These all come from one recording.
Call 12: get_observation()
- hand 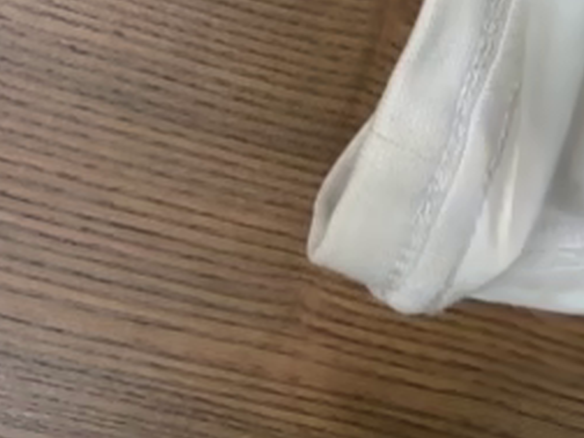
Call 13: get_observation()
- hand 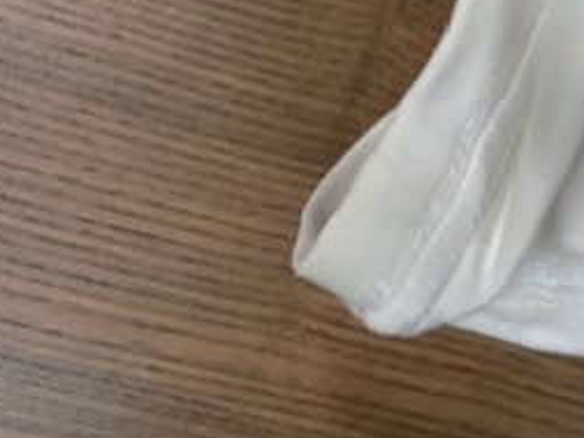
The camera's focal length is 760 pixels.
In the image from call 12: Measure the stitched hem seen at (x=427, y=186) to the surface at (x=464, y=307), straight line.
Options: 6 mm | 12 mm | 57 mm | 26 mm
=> 26 mm
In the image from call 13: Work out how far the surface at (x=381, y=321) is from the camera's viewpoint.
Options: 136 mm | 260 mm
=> 136 mm
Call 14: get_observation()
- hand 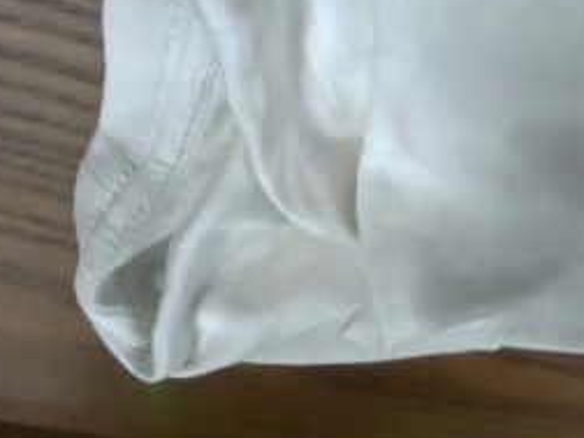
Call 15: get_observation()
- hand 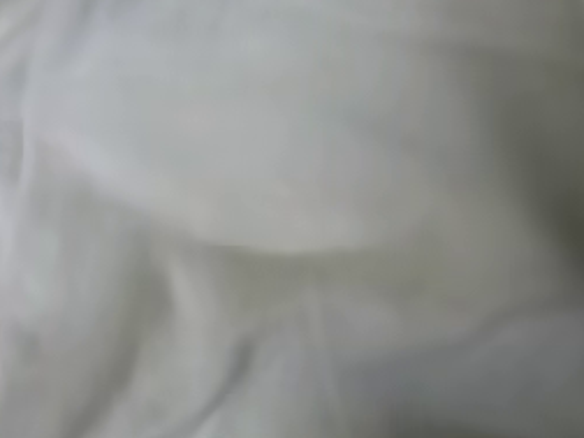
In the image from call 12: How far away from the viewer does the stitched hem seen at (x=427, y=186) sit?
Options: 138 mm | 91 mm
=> 138 mm
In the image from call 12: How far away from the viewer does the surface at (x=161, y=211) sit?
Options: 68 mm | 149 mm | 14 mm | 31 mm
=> 149 mm
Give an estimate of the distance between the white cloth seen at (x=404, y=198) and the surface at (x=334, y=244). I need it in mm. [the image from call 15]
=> 17 mm
